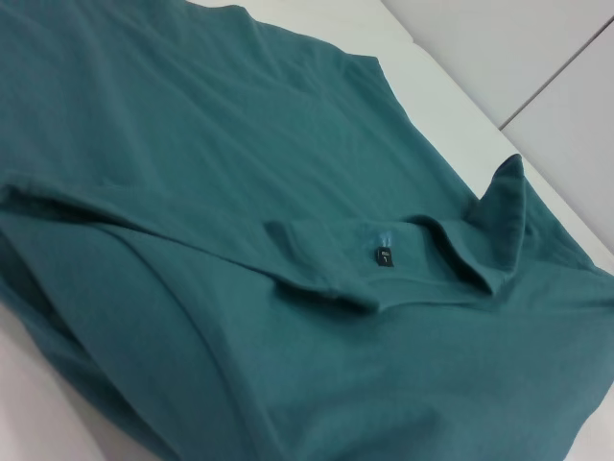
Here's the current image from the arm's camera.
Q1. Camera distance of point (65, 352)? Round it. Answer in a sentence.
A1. The distance from the camera to point (65, 352) comes out to 0.22 m.

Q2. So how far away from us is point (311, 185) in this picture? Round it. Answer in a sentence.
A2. Point (311, 185) sits 0.41 m from the camera.

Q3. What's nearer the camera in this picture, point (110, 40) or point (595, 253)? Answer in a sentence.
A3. Point (110, 40) and point (595, 253) differ in depth, and the closer of them is point (110, 40).

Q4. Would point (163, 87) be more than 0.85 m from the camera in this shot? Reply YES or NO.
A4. NO

